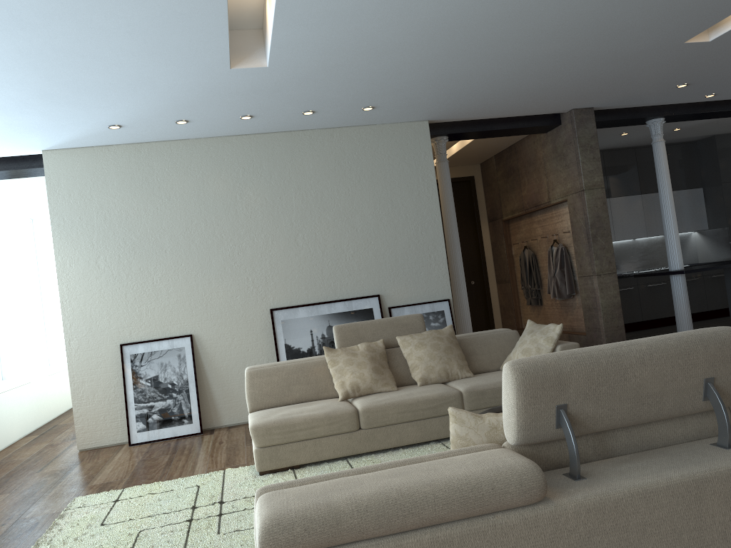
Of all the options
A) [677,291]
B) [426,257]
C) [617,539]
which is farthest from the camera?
[677,291]

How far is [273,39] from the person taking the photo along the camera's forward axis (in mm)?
4355

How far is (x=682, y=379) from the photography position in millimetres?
1936

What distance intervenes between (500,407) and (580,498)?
233 centimetres

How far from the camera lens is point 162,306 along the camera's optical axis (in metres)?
6.43

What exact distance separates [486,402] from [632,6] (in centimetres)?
309

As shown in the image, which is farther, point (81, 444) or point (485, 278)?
point (485, 278)

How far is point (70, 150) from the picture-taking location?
20.8 ft

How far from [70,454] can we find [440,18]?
5161 millimetres

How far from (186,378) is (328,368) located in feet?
6.42

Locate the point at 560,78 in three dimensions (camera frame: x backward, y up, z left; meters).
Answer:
(-6.14, 1.90, -1.89)

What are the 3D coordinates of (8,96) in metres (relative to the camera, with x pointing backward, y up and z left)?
(-4.76, 1.33, 2.69)

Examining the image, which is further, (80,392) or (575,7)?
(80,392)

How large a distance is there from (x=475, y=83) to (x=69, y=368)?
15.8 feet

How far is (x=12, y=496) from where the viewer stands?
4811 millimetres

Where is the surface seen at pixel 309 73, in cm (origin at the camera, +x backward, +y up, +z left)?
(-511, 162, 45)

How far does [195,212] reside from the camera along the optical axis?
6.54 metres

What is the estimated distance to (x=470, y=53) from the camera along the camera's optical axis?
514cm

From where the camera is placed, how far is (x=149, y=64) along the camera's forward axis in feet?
14.8

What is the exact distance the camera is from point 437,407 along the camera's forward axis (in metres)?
4.64

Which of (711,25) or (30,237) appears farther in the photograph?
(30,237)

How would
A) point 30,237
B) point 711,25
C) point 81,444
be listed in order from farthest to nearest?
point 30,237 > point 81,444 > point 711,25

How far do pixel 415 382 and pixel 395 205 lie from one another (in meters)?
2.43
